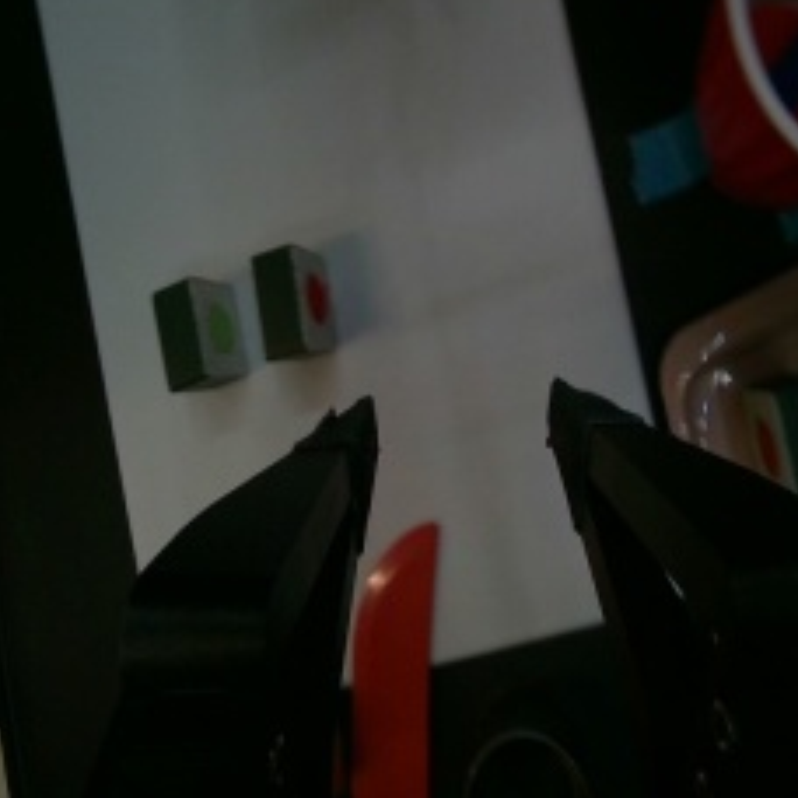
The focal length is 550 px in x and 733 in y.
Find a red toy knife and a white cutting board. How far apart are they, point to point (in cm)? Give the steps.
Red toy knife: at (393, 659), depth ≈ 26.2 cm
White cutting board: at (407, 82), depth ≈ 26.3 cm
Difference in the image plane ≈ 20.8 cm
Depth difference = 26.3 - 26.2 = 0.1 cm
Total distance = √(difference in the image plane² + depth difference²) = √(20.8² + 0.1²) = 20.8 cm
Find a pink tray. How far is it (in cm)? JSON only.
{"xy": [705, 386], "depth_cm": 23.8}
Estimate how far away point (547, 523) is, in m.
0.25
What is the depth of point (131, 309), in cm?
29.1
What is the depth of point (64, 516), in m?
0.30
